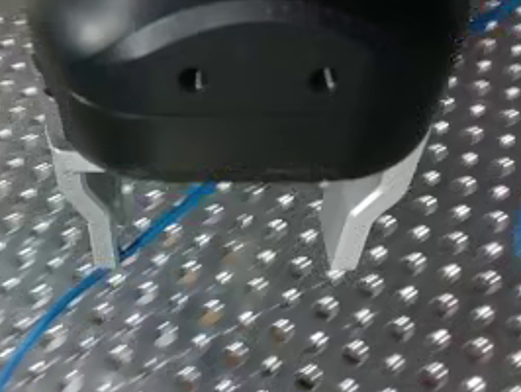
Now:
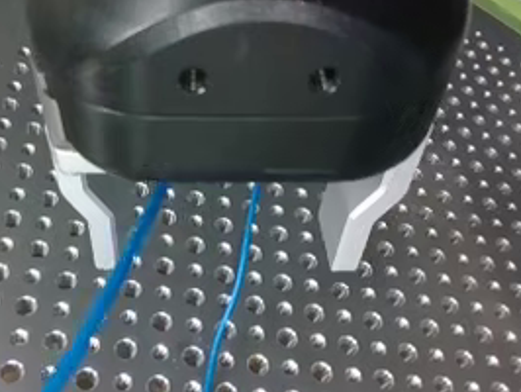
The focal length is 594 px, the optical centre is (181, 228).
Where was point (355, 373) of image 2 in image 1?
out of view
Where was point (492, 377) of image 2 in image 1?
out of view
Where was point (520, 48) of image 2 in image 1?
out of view
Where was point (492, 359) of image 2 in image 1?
out of view
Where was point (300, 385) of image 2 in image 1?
out of view
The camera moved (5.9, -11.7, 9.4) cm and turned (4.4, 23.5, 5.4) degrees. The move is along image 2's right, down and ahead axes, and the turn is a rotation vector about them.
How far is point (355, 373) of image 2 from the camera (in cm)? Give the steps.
Same point in image 1: out of view, so can't triangulate
Depth ≈ 26.2 cm
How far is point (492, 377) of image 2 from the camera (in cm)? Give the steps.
Same point in image 1: out of view, so can't triangulate
Depth ≈ 27.2 cm
